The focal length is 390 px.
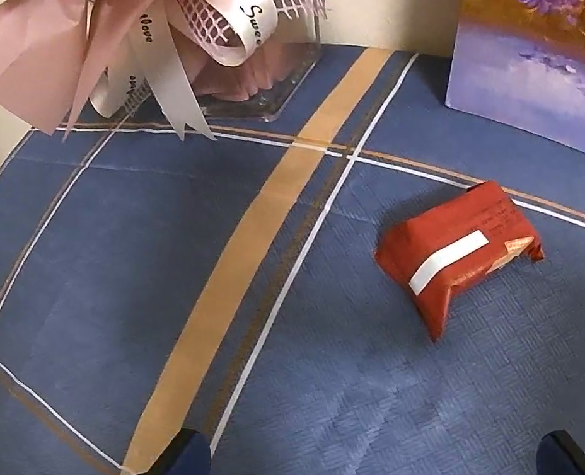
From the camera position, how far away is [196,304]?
20.9 cm

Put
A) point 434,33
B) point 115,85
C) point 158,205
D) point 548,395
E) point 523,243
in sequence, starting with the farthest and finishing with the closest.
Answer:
1. point 434,33
2. point 158,205
3. point 115,85
4. point 523,243
5. point 548,395

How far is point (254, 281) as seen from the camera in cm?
21.0

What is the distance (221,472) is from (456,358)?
126 mm

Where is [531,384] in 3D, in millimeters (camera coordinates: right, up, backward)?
(112, -66, -146)

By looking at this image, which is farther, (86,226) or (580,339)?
(86,226)

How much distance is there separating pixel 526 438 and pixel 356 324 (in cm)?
10.0

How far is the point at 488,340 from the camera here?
164 mm

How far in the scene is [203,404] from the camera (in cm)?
17.6

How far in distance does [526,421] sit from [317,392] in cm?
10.0

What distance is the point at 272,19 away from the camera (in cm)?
17.1

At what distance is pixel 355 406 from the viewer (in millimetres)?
160

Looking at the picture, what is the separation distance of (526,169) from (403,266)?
124 millimetres

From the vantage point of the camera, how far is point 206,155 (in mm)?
281

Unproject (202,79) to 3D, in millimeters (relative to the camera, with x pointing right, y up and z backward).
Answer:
(-70, 119, -268)

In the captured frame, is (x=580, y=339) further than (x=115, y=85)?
No

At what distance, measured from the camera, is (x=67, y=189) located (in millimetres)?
309

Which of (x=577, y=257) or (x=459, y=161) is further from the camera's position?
(x=459, y=161)

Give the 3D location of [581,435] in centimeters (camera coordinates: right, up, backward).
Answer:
(13.4, -8.8, -12.5)

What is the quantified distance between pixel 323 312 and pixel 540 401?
11.7cm

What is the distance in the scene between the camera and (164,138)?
1.013ft

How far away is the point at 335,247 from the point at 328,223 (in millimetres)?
17

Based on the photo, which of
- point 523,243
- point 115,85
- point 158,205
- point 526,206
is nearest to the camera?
point 523,243
